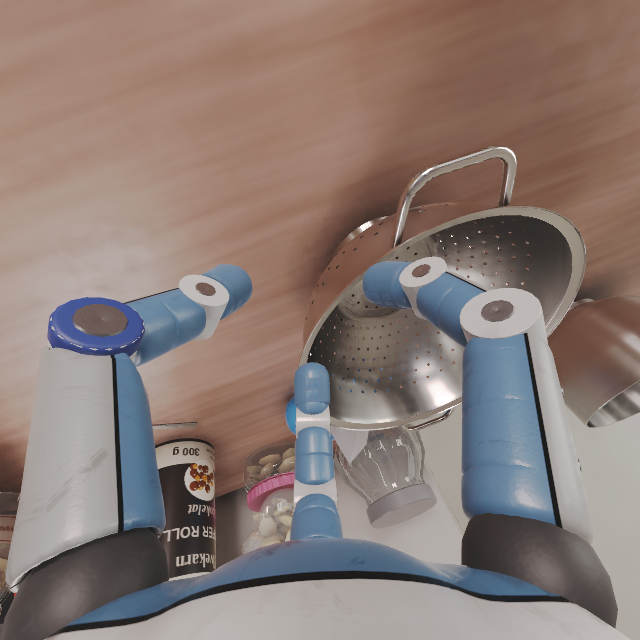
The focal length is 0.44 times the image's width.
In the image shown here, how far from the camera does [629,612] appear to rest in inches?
38.44

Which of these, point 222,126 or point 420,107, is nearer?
point 222,126

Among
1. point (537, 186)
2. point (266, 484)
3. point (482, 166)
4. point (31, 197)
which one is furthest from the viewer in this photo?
point (266, 484)

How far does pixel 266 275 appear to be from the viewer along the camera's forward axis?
11.77 inches

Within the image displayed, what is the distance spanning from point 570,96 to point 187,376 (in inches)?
18.66

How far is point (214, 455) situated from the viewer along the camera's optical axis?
0.508 m

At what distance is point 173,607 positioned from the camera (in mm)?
30

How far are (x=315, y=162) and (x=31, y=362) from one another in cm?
32.9

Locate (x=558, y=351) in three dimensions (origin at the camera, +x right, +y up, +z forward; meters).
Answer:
(0.361, -0.048, 0.453)

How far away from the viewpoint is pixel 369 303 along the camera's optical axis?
1.106 ft

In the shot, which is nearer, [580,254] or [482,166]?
[580,254]

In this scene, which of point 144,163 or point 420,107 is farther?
point 420,107

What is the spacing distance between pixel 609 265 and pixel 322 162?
0.484 metres

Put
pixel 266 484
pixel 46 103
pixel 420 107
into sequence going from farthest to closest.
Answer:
pixel 266 484
pixel 420 107
pixel 46 103

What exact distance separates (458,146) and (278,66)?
16.5 cm

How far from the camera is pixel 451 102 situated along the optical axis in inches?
9.39

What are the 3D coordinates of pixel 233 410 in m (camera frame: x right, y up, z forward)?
(-0.126, -0.132, 0.437)

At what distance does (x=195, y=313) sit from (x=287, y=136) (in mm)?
190

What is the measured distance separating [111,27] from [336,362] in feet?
0.963

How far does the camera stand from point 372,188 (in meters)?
0.269

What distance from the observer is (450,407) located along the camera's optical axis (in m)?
0.330

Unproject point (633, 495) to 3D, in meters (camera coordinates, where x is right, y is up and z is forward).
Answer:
(1.218, -0.682, 1.163)

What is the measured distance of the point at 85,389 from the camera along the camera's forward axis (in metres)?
0.056
